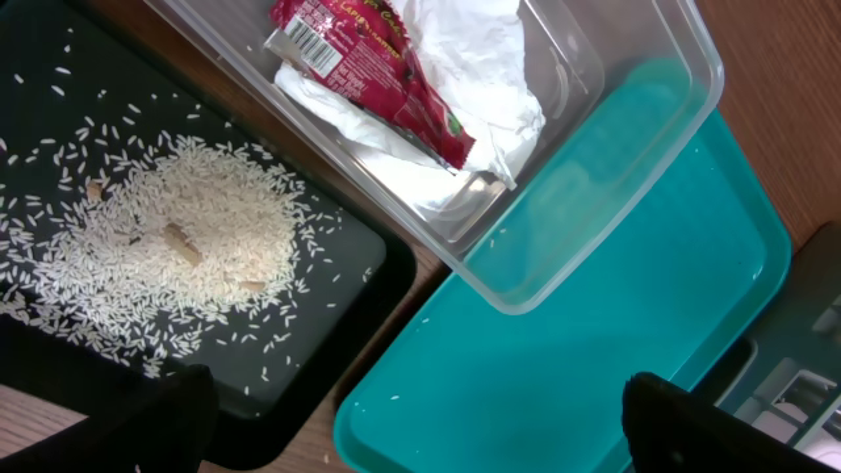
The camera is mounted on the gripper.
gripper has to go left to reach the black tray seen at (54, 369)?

yep

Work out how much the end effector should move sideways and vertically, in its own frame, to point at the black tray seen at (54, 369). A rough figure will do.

22cm left / 11cm down

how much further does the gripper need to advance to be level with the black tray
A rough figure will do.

12cm

